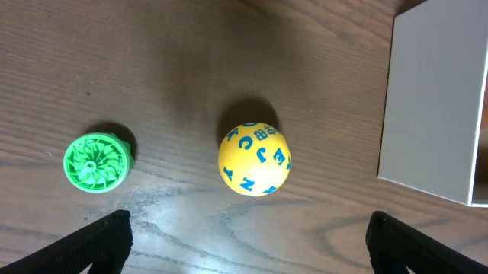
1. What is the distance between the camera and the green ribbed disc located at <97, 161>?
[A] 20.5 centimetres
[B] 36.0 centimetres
A
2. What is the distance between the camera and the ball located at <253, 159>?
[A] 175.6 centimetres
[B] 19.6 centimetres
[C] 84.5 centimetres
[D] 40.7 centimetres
B
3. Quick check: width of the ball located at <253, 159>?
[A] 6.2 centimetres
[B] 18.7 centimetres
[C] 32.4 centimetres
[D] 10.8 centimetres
A
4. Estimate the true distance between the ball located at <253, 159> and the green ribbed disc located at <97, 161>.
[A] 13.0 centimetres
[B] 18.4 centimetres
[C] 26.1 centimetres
A
